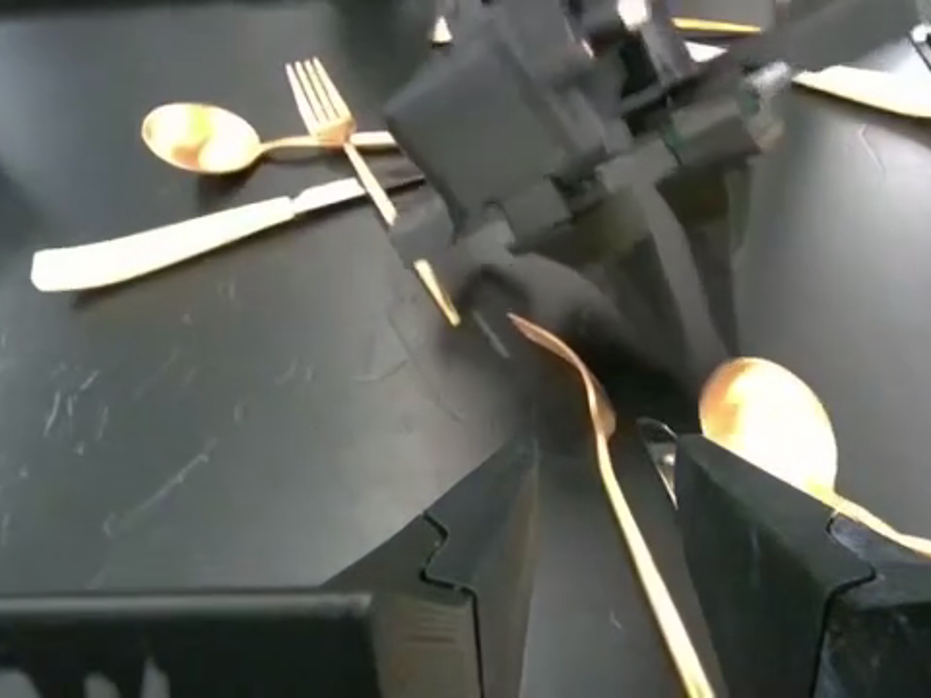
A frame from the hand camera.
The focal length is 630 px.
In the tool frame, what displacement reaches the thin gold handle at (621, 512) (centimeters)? In the end effector's own frame, reaching the thin gold handle at (621, 512) takes a move of 1.4 cm to the right, 6.7 cm down and 8.4 cm forward.
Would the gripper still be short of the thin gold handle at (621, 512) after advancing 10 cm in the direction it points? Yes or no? No
